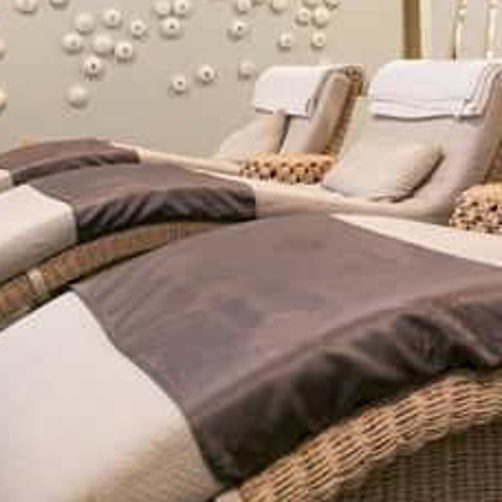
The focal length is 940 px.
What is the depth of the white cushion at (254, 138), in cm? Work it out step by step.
Edges: (222, 162), (285, 114)
Physical size ≈ 35.7 cm
Size in the image = √((285 − 222)² + (162 − 114)²) = 79 px
Distance = focal length × physical size ÷ size in the image = 940 × 35.7 ÷ 79 = 424.8 cm
